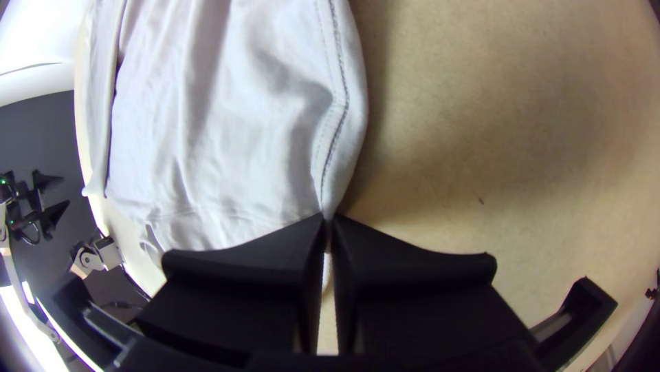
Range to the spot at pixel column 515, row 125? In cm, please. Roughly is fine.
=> 7 centimetres
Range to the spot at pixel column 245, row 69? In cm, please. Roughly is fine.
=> 11 centimetres
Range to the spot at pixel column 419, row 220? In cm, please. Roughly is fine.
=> 10 centimetres
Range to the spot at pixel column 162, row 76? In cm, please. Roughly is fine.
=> 14 centimetres
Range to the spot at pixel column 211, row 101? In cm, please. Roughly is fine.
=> 12 centimetres
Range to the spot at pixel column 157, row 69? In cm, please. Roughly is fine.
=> 14 centimetres
